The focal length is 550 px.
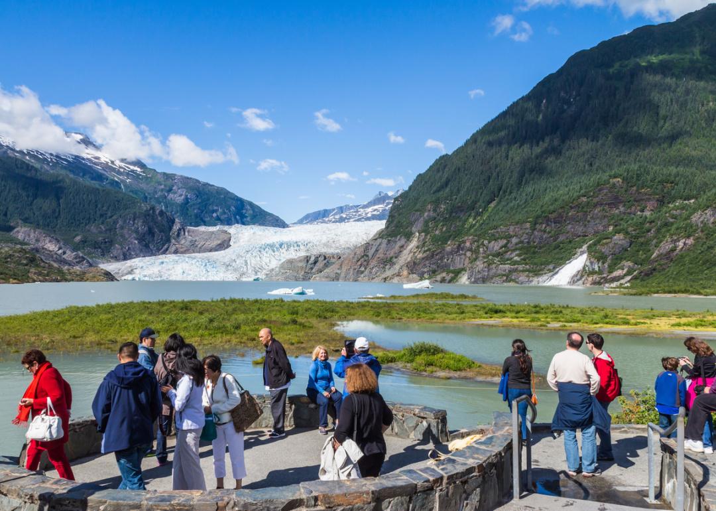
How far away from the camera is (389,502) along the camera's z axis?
5.21 meters

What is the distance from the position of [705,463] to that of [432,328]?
33083 mm

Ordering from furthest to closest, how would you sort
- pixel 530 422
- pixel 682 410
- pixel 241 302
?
pixel 241 302
pixel 530 422
pixel 682 410

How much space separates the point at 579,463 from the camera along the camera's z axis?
796 centimetres

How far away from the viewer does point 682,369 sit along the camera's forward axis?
29.5 feet

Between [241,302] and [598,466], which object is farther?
[241,302]

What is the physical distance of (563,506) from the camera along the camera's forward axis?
6.41 meters

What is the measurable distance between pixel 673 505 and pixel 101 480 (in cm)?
733

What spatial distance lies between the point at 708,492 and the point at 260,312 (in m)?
42.4

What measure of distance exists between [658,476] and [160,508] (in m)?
6.63

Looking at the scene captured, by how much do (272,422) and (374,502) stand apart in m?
5.55

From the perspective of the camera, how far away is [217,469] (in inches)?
268

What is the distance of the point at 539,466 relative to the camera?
8.28 m

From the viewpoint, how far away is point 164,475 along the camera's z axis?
7.71 metres

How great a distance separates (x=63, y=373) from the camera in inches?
802

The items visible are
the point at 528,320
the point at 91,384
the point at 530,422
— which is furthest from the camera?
the point at 528,320

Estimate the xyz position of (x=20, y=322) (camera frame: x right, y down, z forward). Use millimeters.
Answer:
(-21961, 4332, 35594)

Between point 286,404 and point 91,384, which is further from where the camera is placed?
point 91,384

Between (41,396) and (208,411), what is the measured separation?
6.21ft

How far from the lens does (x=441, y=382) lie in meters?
19.9

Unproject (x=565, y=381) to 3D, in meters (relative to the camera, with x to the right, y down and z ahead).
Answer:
(2.84, 1.72, 7.51)

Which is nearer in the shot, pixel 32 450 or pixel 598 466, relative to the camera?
pixel 32 450

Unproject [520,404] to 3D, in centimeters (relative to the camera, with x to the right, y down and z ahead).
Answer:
(266, 244, 897)
